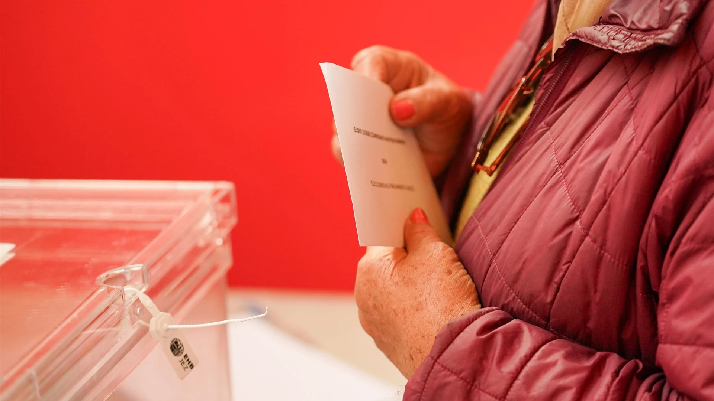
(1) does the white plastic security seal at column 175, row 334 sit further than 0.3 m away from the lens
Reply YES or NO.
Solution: YES.
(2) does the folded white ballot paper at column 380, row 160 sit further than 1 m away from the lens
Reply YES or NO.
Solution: NO.
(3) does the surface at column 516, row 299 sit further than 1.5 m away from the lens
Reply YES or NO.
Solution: NO.
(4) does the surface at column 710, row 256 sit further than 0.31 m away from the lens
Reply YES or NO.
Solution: YES.
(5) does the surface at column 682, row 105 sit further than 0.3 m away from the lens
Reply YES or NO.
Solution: YES.
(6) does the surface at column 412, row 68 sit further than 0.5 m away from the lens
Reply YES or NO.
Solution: YES.
